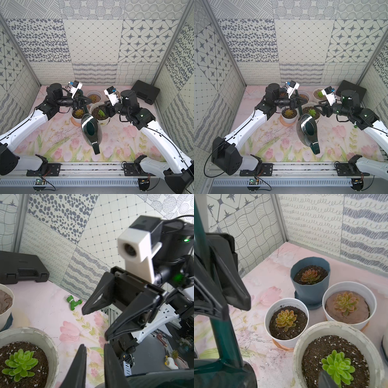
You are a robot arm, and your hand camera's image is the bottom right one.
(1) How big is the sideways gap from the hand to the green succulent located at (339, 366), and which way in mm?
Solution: My estimate is 104 mm right.
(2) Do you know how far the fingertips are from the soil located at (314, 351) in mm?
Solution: I'd put it at 229 mm.
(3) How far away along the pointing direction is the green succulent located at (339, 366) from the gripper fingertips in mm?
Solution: Looks like 115 mm.
